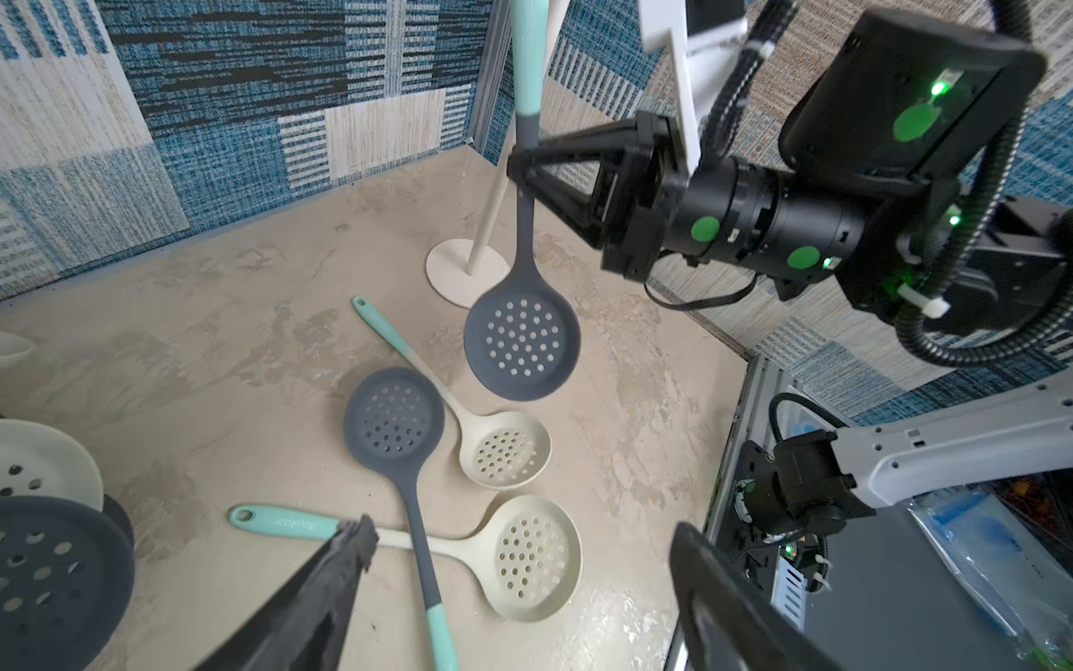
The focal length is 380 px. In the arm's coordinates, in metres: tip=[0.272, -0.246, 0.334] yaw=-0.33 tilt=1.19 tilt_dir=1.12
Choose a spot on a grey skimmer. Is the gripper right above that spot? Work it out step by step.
Grey skimmer: pixel (522, 342)
Spot straight below the gripper: (414, 630)
Offset right in the image ~ 0.049 m
Offset up in the image ~ 0.188 m
Image right, in the arm's axes = (cos(yaw), sin(yaw)) = (cos(-0.33), sin(-0.33)) = (0.946, -0.324)
Image up, in the arm's axes = (-sin(yaw), cos(yaw)) = (0.324, 0.946)
Move = offset right * image right + offset up * image up = 0.049 * (0.946, -0.324) + 0.188 * (0.324, 0.946) = (0.107, 0.162) m
New position = tip + move = (0.272, -0.246) + (0.107, 0.162) = (0.379, -0.084) m
Length of the move = sqrt(0.107**2 + 0.162**2) = 0.194 m
Lined up (within 0.02 m)? 0.194 >= 0.02, so no
